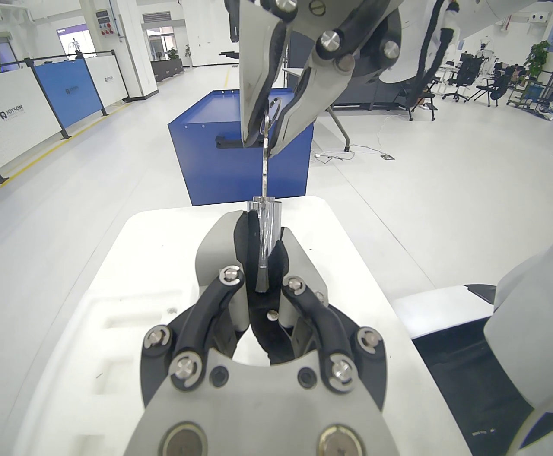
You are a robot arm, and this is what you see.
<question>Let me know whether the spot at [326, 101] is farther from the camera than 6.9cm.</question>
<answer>Yes</answer>
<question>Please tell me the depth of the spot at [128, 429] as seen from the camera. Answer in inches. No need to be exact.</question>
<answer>Approximately 9in</answer>
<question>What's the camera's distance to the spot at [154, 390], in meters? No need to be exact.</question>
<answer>Approximately 0.06m</answer>
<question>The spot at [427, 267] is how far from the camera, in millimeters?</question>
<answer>Approximately 1175mm</answer>
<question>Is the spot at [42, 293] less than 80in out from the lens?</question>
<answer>Yes</answer>
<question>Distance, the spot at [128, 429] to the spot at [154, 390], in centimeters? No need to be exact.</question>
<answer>Approximately 29cm</answer>
